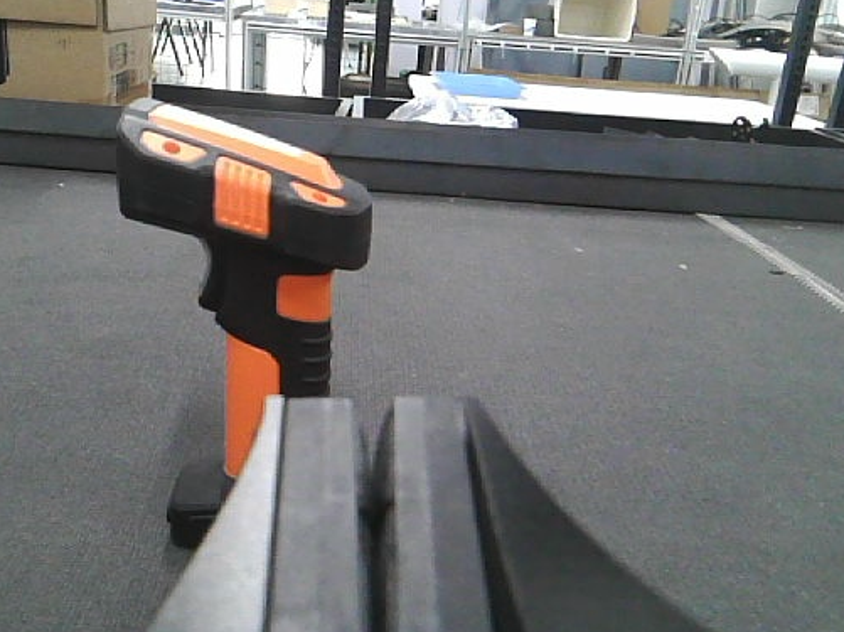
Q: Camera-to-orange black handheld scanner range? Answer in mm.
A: 308
